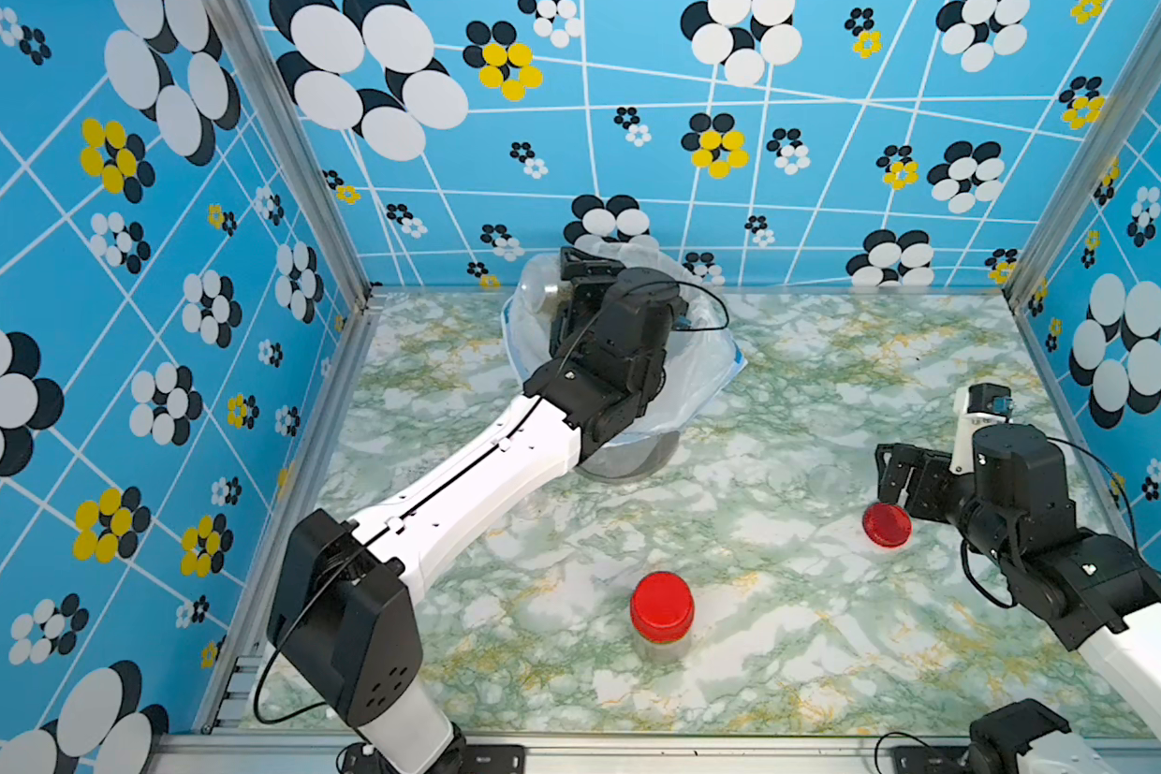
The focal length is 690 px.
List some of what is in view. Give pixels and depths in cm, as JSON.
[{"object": "red jar lid", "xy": [889, 526], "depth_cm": 92.9}, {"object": "near red-lid jar", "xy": [662, 606], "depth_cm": 75.3}]
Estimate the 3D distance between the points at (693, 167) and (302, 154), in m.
0.591
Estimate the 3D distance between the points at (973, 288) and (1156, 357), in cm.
34.7
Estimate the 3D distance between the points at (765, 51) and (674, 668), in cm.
81.0
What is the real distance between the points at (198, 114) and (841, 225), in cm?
93.8
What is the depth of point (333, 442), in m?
1.055
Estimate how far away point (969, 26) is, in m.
0.913
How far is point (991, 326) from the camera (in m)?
1.181
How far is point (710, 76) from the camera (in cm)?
96.6
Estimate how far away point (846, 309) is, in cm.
121.4
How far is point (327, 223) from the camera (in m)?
1.122
